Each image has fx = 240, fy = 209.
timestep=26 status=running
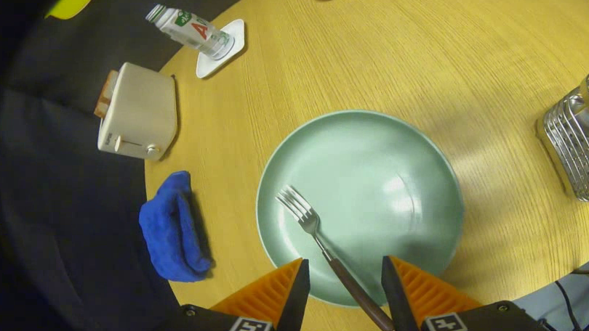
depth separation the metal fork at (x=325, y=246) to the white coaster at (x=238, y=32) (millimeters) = 185
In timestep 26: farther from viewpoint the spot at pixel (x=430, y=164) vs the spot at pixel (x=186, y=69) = spot at pixel (x=186, y=69)
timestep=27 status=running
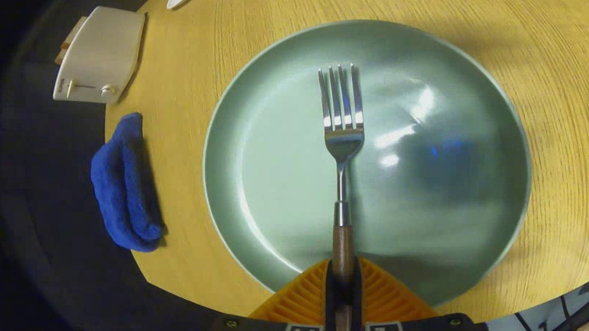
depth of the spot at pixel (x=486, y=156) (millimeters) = 94
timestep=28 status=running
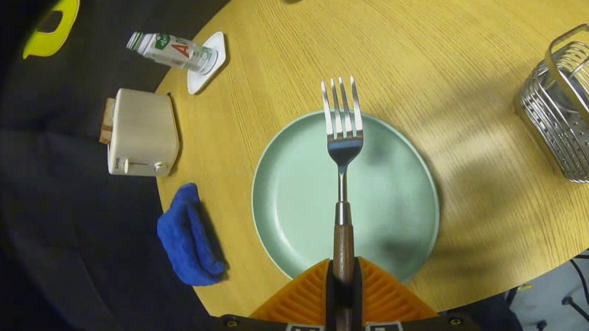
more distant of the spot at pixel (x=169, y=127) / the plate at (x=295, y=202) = spot at pixel (x=169, y=127)
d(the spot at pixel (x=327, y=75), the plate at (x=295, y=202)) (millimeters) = 173
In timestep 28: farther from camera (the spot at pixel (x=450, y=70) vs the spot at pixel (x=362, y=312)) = spot at pixel (x=450, y=70)
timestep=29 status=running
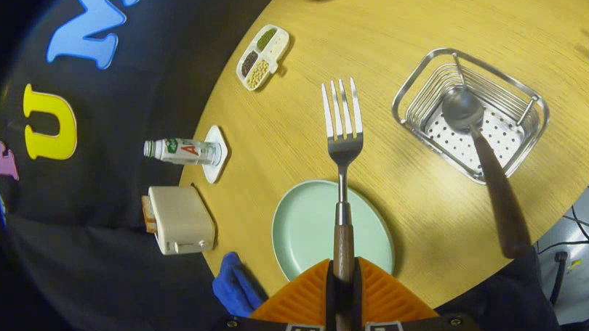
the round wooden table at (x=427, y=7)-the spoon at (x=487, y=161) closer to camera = spoon
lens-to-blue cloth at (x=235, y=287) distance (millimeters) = 393
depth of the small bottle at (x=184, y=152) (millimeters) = 524
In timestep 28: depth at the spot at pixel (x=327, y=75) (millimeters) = 262
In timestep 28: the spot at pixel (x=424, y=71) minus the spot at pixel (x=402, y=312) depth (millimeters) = 122
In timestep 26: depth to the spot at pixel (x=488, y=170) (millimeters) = 158
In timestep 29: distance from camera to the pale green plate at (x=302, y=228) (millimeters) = 341
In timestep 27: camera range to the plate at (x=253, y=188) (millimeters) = 170
